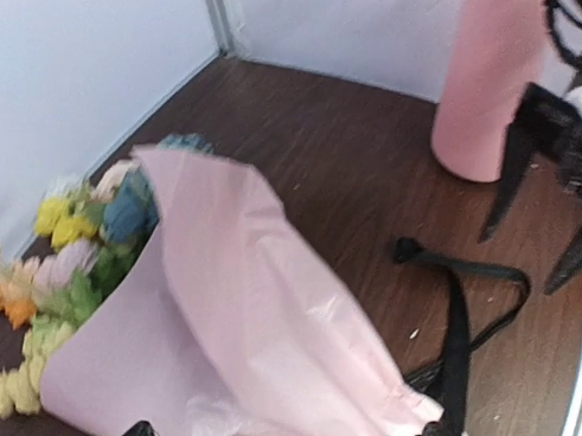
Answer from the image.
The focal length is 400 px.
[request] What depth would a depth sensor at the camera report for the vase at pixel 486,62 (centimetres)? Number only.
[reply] 35.2
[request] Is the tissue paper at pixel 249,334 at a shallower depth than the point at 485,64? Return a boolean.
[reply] True
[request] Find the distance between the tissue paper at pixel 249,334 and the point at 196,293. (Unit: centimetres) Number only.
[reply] 5.2
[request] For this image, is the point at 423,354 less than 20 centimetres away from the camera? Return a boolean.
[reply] False
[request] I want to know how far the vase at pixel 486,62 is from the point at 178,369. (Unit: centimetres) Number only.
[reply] 40.8
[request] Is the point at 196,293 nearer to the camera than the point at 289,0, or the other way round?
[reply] point at 196,293
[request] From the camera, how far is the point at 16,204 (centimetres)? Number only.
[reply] 49.2
